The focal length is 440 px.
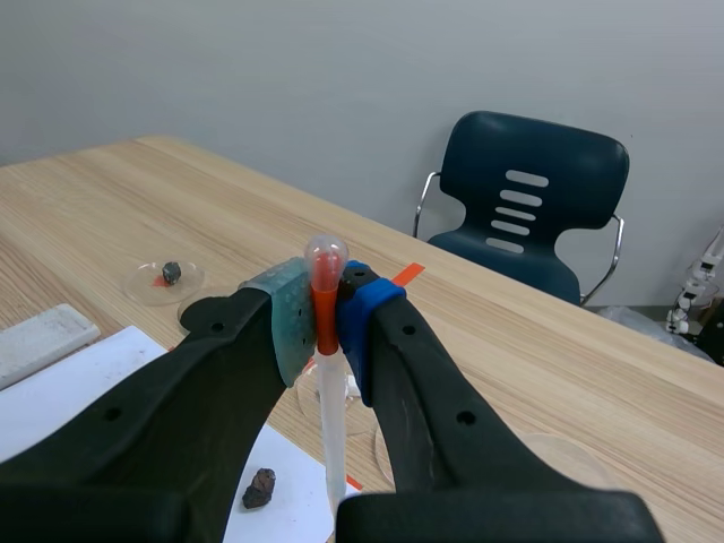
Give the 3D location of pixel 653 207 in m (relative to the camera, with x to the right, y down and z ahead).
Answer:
(0.858, -0.186, 1.320)

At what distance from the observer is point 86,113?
1105mm

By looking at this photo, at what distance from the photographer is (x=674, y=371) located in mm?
507

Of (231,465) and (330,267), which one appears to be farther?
(330,267)

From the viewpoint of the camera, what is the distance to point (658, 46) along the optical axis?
3.360 feet

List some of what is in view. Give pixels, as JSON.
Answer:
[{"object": "clear plastic dropper", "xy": [330, 442]}]

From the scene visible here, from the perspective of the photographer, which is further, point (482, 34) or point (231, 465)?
point (482, 34)

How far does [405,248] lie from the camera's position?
66.8 cm

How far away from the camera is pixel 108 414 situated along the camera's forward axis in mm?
64

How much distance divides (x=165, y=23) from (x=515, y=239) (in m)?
1.009

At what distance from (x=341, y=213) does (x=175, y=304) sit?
32.0cm

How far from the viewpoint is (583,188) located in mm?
1065

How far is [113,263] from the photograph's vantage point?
1.823ft

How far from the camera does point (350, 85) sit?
109.7cm

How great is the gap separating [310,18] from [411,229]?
619 millimetres

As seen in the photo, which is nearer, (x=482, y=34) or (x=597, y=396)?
(x=597, y=396)

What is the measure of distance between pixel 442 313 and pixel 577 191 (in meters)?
0.719

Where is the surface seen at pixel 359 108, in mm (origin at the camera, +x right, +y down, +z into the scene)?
(-25, -413, 1131)
